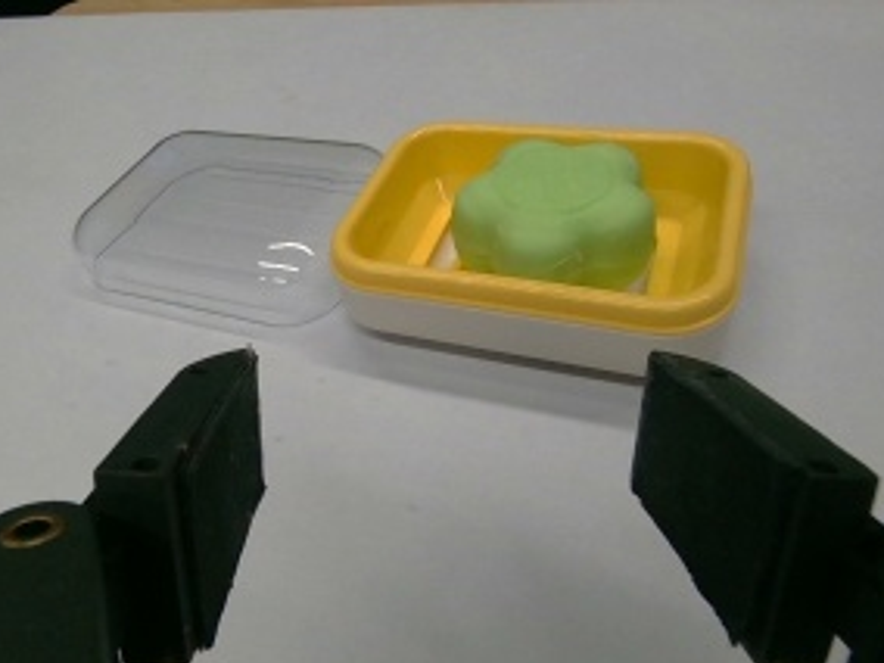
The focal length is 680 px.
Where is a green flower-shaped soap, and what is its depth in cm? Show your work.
Location: (552, 213)
Opposite edges: (456, 197), (656, 222)
Span in the image = sqrt((656 - 456)^2 + (222 - 197)^2) = 202 px
Physical span ≈ 6.3 cm
Depth = focal length * physical span / span in the image = 680 * 6.3 / 202 = 21.2 cm
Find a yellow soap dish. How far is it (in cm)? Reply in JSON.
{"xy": [543, 306], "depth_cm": 20.0}
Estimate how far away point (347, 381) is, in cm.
23.7
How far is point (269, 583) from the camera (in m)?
0.192
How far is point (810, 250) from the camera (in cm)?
23.9
